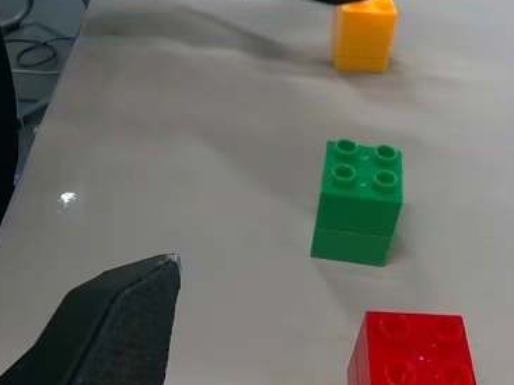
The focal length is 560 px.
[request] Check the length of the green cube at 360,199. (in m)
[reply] 0.046 m.
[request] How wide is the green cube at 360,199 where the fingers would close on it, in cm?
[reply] 3.0 cm.
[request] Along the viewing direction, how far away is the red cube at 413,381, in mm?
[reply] 152 mm.
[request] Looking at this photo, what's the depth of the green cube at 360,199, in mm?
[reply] 206 mm.
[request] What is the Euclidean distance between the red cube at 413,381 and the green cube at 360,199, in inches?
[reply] 2.9 in.
